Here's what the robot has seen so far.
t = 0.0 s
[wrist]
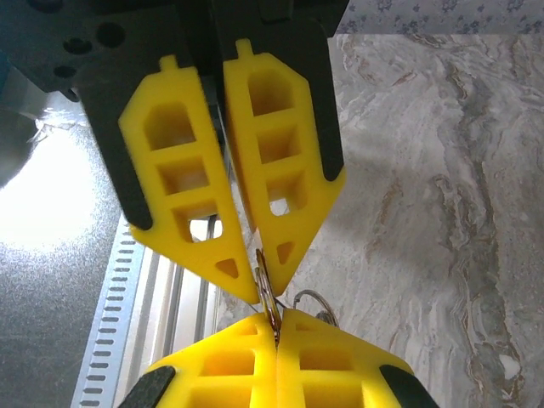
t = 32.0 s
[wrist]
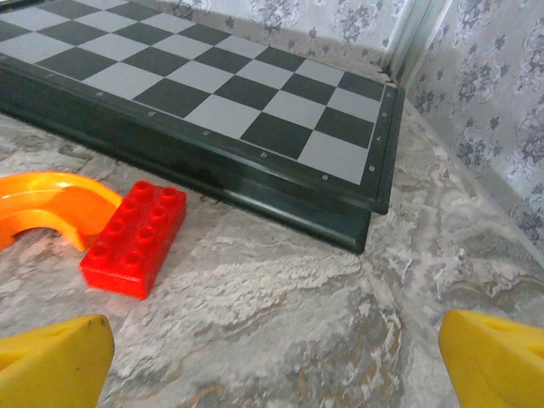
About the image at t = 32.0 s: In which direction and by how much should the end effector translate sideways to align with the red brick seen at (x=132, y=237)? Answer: Best guess: 7.3 centimetres left.
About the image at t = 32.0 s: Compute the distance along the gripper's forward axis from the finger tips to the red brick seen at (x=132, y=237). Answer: Close to 7.7 centimetres.
